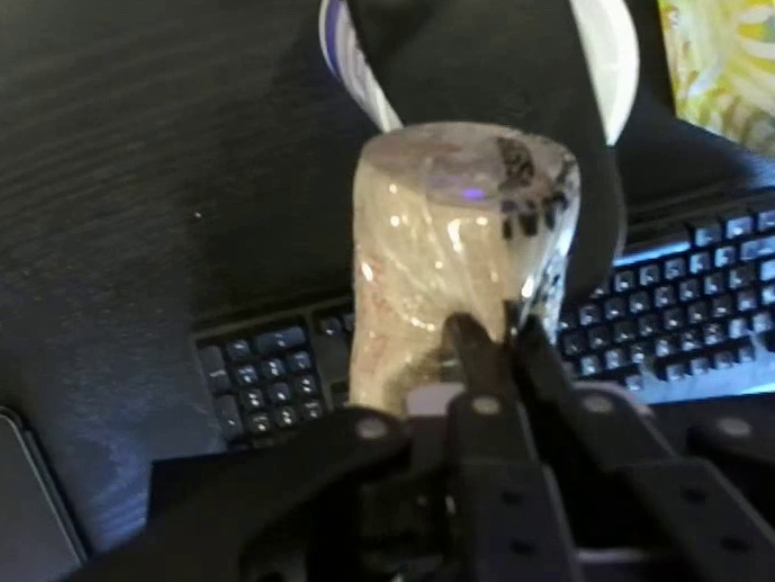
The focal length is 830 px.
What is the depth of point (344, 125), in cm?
53.4
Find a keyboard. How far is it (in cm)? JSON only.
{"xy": [683, 330], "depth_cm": 60.0}
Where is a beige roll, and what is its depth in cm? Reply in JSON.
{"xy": [467, 187], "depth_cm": 16.5}
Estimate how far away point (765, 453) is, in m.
0.115
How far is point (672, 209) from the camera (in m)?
0.588
